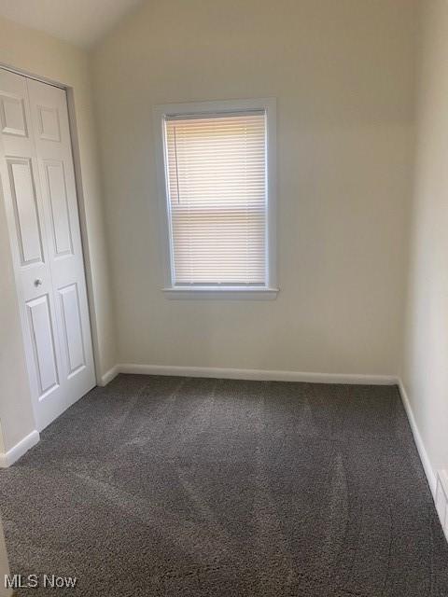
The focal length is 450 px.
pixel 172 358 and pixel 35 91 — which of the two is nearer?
pixel 35 91

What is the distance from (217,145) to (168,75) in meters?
0.59

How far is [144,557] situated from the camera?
1.84m

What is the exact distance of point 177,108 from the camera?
10.4 feet

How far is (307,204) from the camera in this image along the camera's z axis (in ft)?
10.4

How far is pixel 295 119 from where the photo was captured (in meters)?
3.05

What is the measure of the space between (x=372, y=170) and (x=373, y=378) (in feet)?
4.94

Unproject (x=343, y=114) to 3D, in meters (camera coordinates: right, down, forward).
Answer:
(0.79, -1.23, 2.98)

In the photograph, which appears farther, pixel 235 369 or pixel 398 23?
pixel 235 369

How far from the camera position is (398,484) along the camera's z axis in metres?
2.24

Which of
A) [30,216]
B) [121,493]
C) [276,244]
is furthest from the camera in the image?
[276,244]

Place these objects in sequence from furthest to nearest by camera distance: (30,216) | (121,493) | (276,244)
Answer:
(276,244)
(30,216)
(121,493)

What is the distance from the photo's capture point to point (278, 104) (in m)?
3.05

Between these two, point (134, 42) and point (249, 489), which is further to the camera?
point (134, 42)

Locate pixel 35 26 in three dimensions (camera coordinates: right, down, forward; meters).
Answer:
(-1.09, -1.57, 2.58)

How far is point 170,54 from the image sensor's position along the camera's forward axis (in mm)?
3119

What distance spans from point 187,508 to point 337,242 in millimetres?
2011

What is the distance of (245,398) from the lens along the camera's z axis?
3223mm

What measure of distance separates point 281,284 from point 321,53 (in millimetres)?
1566

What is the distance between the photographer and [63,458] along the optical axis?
2545mm

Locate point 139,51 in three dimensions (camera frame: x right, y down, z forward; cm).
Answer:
(-60, -174, 315)

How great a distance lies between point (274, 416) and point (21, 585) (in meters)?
1.70

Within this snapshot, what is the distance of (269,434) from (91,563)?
1.27m
